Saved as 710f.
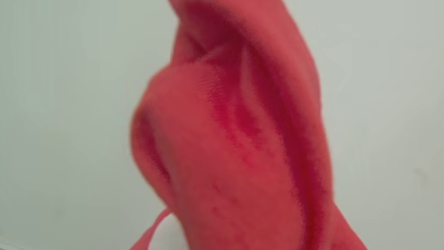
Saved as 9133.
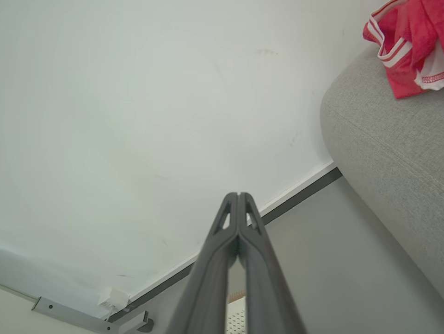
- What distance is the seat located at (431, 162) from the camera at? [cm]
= 19.1
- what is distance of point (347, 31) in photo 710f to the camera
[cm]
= 55.2
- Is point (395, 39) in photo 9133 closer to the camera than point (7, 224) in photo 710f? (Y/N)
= Y
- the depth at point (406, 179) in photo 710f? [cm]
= 55.2
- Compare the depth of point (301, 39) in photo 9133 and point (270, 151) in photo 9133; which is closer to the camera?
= point (301, 39) in photo 9133
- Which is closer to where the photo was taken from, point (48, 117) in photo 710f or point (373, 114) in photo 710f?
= point (373, 114) in photo 710f
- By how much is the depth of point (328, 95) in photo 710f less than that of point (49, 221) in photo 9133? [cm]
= 17.5
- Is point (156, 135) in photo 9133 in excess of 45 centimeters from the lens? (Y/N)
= Y
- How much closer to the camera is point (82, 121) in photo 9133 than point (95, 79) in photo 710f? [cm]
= 12.8
